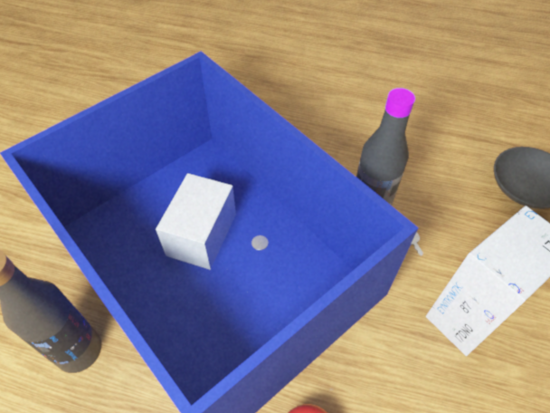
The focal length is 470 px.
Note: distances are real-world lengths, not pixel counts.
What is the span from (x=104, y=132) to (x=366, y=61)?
540mm

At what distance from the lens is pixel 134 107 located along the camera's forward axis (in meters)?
0.651

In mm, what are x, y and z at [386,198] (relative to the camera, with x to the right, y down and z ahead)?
(153, -10, 647)

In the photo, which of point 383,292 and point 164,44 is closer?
point 383,292

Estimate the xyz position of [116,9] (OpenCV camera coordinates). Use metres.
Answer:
(-0.349, -0.433, 1.036)

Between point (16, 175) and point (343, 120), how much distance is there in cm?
52.6

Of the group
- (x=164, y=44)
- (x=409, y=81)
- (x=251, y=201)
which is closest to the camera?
(x=251, y=201)

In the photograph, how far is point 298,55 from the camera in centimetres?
94.4

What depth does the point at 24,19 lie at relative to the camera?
1.015 meters

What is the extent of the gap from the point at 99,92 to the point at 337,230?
1.771 ft

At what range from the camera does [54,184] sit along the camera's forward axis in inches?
25.29

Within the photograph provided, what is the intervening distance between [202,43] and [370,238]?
600 mm

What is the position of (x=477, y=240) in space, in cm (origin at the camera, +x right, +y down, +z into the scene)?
(29.8, 5.0, 69.6)

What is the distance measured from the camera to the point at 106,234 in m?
0.698

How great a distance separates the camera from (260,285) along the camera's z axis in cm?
65.0

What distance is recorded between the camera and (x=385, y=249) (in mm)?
491

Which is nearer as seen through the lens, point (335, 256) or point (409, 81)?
point (335, 256)

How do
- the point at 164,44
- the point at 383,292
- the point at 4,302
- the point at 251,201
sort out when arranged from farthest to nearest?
the point at 164,44
the point at 251,201
the point at 383,292
the point at 4,302

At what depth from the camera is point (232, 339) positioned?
0.606 m

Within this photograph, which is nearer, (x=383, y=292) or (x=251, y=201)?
(x=383, y=292)

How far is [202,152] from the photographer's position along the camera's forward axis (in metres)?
0.791

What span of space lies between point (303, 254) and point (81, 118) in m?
0.350

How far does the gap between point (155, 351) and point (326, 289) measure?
23.9cm
